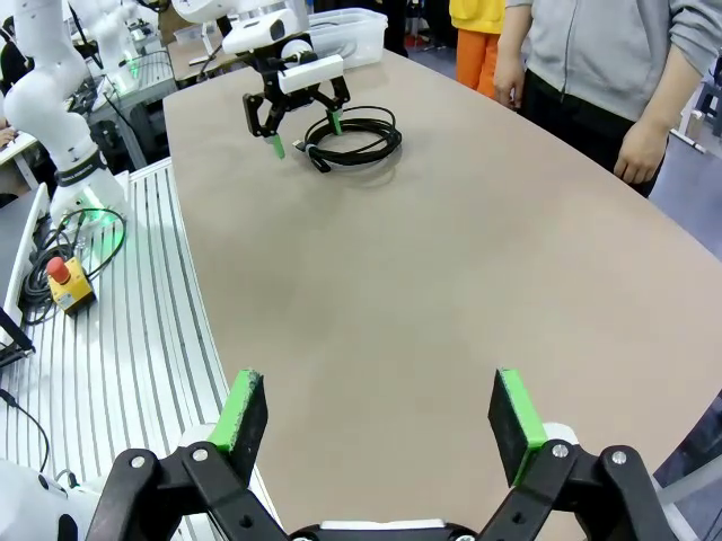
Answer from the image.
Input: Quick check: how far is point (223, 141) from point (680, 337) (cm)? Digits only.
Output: 75.8
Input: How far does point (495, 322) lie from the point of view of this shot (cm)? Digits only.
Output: 38.0
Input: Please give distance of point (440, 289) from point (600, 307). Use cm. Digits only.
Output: 17.4
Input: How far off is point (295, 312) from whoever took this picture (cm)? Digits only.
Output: 40.9
